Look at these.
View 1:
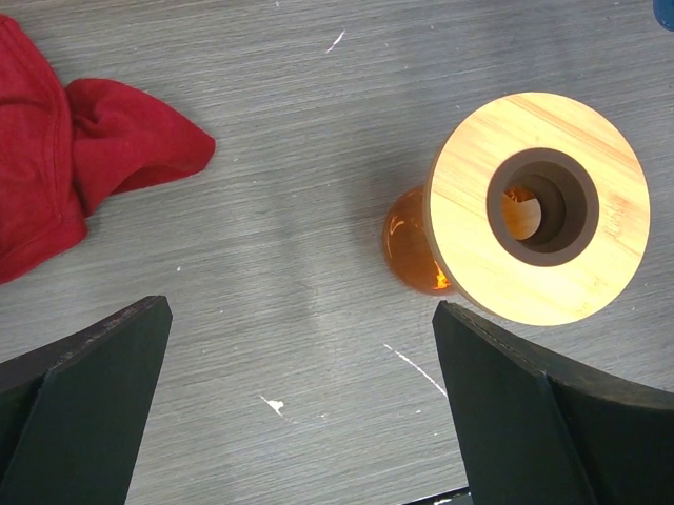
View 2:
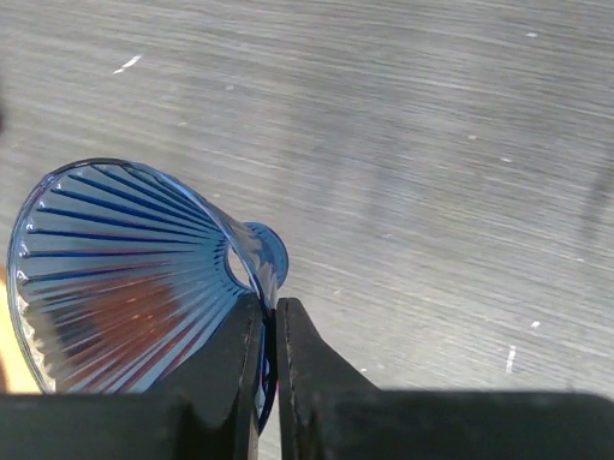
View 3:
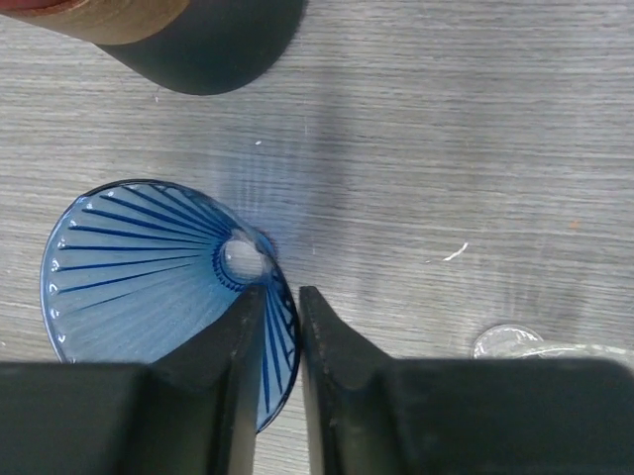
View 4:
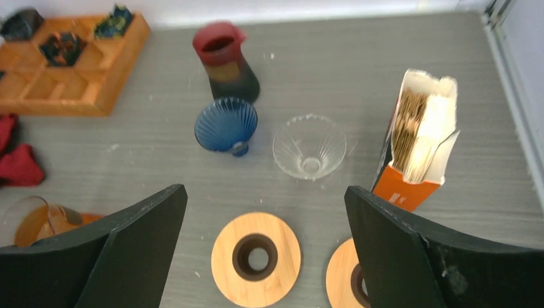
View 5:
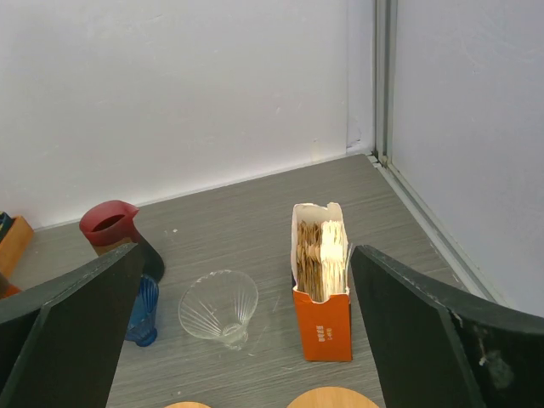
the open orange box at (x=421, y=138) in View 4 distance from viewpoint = 306 mm
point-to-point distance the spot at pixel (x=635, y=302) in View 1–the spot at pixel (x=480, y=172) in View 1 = 264 mm
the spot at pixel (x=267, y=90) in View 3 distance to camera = 190 mm
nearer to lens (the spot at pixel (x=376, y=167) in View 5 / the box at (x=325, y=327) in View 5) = the box at (x=325, y=327) in View 5
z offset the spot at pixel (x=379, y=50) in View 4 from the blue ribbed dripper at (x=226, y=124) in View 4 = 88 mm
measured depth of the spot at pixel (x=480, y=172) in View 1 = 232 mm
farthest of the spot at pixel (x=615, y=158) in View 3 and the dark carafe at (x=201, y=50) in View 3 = the spot at pixel (x=615, y=158) in View 3
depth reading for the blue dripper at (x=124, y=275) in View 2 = 176 mm
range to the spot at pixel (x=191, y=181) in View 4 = 460 mm
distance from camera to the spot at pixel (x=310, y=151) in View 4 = 424 mm
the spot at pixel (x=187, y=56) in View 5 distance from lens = 627 mm
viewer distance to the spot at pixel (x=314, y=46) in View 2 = 314 mm
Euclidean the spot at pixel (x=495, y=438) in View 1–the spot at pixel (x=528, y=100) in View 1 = 191 mm
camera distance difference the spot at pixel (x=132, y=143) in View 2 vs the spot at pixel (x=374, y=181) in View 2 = 55 mm
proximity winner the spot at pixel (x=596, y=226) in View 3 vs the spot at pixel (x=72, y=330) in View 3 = the spot at pixel (x=72, y=330) in View 3
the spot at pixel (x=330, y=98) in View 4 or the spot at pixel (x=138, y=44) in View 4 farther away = the spot at pixel (x=138, y=44) in View 4
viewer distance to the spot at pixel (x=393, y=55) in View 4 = 521 mm
